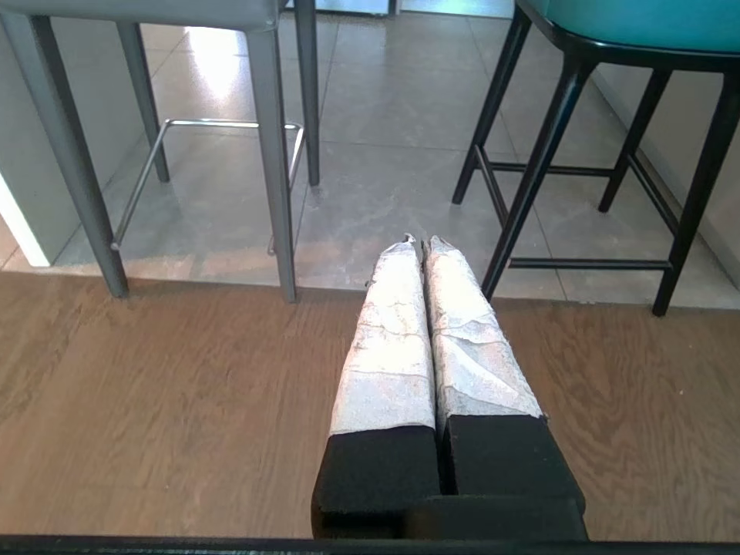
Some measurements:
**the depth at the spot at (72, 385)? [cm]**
Somewhere near 87.6cm.

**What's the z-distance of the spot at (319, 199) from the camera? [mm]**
It's about 1301mm away.

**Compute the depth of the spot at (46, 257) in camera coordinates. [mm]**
The depth is 1048mm.

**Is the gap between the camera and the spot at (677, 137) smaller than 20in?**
No

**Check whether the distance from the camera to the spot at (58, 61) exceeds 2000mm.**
No

